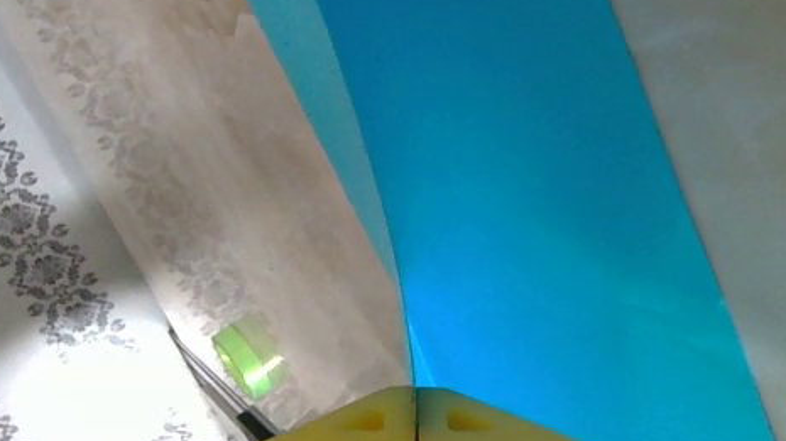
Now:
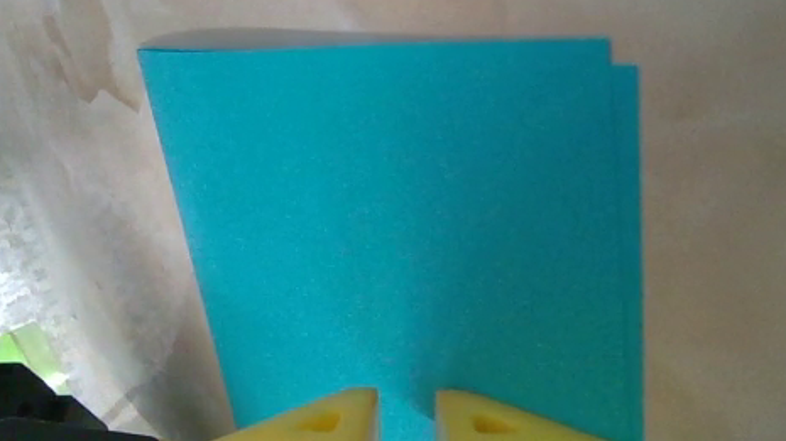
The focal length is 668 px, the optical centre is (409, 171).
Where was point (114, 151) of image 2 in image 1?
[261, 70]
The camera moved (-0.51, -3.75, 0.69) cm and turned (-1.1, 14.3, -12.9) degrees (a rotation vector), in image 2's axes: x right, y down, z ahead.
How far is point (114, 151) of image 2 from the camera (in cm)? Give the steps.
Match in image 1: (261, 70)
Lens distortion: small
Corrected for the turn = (261, 70) rotated by (1.1, -14.3, 12.9) degrees = (104, -6)
Shift in y = -6 − 151 = -157 px
Pixels from centre = -6 − 171 = -177 px
Depth = (focal length × move down − pixels from centre × move ahead) / shift = (668 × (-3.75) − (-177) × 0.69) / (-157) = (-2505 − (-122.13)) / (-157) = -2382.87 / (-157) = 15.2 cm
